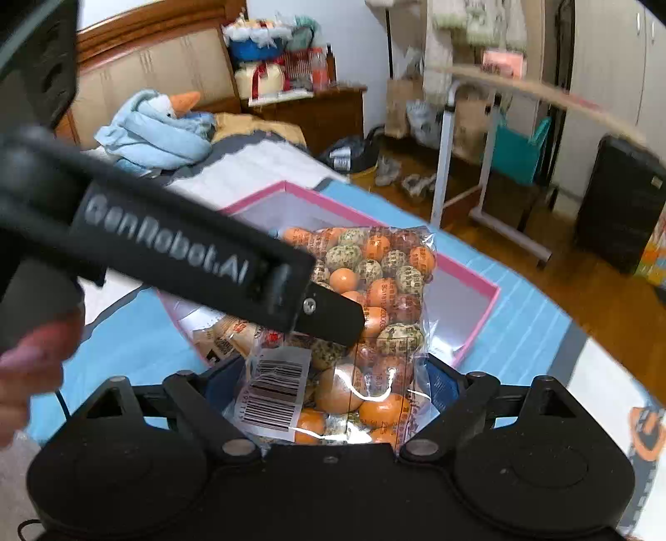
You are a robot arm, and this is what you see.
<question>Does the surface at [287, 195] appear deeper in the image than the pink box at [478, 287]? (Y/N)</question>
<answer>Y</answer>
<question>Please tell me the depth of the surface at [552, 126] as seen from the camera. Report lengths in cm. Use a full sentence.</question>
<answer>The z-distance from the camera to the surface at [552, 126] is 101.5 centimetres.</answer>
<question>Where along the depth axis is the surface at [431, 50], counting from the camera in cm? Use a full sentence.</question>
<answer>The depth of the surface at [431, 50] is 91.0 centimetres.</answer>
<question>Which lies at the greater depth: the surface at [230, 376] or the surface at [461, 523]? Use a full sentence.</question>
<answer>Looking at the surface at [230, 376] and the surface at [461, 523], the one further back is the surface at [230, 376].</answer>
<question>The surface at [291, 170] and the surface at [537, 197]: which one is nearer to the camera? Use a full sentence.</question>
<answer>Between the surface at [291, 170] and the surface at [537, 197], the one that comes first in depth is the surface at [291, 170].</answer>
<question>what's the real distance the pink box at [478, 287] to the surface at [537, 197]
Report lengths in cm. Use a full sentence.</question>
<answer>A straight line from the pink box at [478, 287] to the surface at [537, 197] would be 116.2 centimetres long.</answer>
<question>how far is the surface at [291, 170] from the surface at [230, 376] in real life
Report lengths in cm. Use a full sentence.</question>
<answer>Measured point to point, the surface at [230, 376] and the surface at [291, 170] are 63.7 centimetres apart.</answer>
